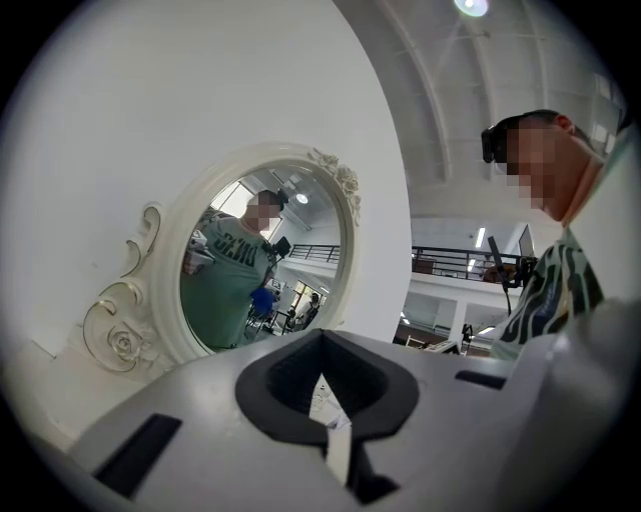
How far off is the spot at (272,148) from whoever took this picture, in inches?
About 11.2in
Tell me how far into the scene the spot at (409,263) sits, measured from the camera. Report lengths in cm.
About 152.0cm
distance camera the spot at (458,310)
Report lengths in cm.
About 259.9cm
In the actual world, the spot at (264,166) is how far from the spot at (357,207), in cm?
About 33.5cm
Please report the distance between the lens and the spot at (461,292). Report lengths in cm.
About 280.4cm
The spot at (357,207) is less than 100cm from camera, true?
Yes
